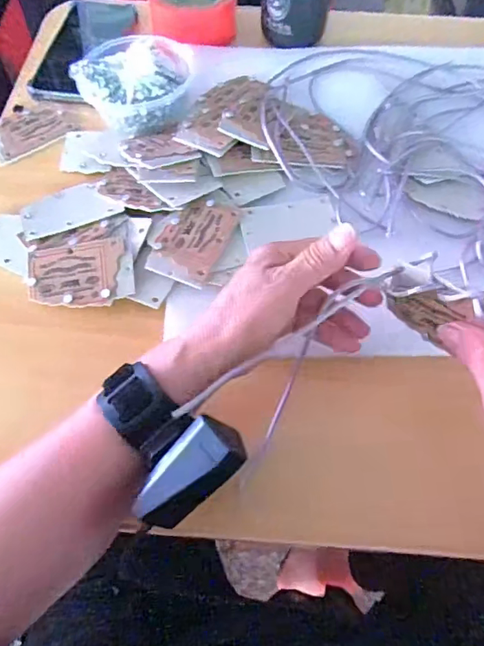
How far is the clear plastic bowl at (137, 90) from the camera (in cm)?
47.1
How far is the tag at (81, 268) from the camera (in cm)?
39.3
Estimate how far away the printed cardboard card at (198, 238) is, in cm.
40.9
